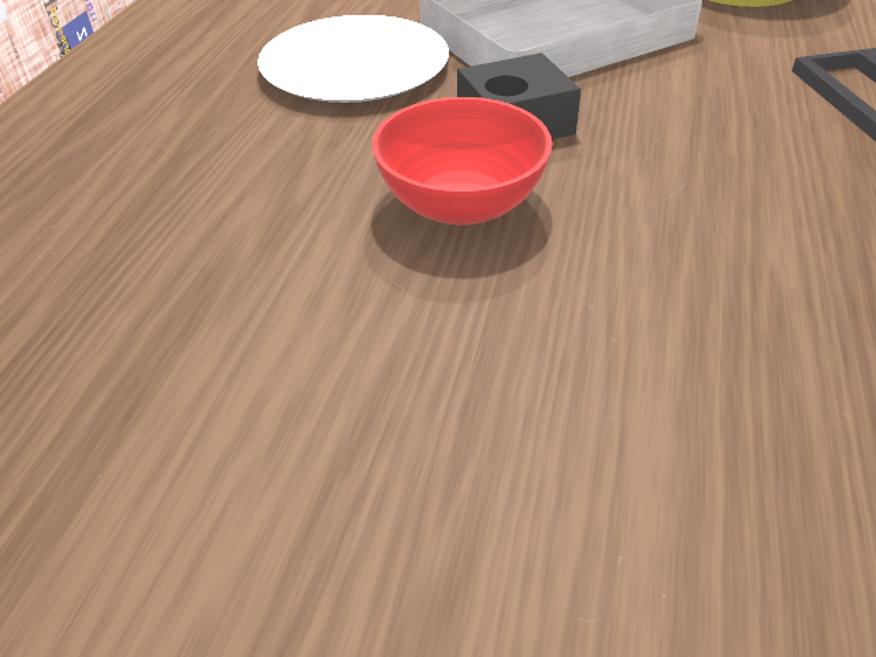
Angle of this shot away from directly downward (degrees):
46°
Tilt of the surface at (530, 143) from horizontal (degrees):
71°
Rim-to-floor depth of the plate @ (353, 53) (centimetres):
0.8 centimeters
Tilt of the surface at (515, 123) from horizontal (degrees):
76°
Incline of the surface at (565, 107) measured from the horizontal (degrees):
90°
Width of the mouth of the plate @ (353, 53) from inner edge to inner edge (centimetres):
13.9 centimeters
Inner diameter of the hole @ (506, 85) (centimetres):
2.8 centimeters
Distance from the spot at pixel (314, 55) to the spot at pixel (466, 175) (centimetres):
20.5 centimeters
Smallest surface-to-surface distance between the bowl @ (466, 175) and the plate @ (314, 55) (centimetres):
7.5 centimeters
